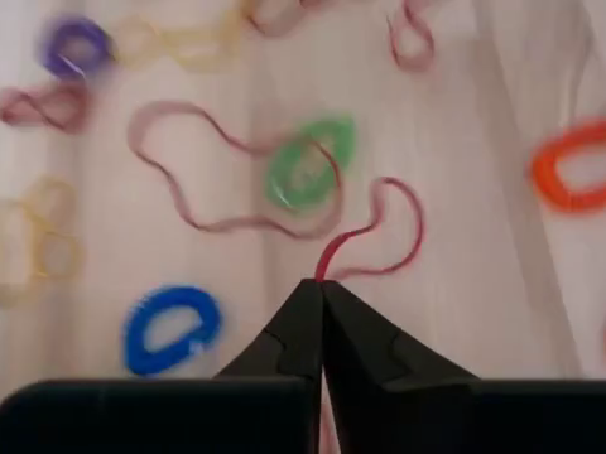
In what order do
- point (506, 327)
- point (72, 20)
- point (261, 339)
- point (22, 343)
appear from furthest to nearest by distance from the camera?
1. point (72, 20)
2. point (22, 343)
3. point (506, 327)
4. point (261, 339)

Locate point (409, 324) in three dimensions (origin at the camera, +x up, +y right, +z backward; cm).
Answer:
(-4.7, 5.1, -19.9)

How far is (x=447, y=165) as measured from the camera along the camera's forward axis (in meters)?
0.214

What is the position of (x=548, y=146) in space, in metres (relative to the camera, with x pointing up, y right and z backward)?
(0.039, 0.119, -0.203)

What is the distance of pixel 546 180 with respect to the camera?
0.654 feet

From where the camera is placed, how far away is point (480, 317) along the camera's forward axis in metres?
0.194

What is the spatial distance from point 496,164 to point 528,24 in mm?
83

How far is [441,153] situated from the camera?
8.52 inches

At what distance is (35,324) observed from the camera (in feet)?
0.771

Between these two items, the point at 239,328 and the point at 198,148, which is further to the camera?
the point at 198,148

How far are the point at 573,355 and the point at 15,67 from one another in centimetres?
38.6

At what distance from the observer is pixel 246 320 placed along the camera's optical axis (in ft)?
0.699

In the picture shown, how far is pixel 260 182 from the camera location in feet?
0.755

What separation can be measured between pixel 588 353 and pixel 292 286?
0.449ft

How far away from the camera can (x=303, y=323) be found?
78 millimetres

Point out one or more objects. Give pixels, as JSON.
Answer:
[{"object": "red band", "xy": [326, 257]}]

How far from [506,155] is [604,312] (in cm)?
8.4

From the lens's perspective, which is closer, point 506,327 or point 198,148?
point 506,327
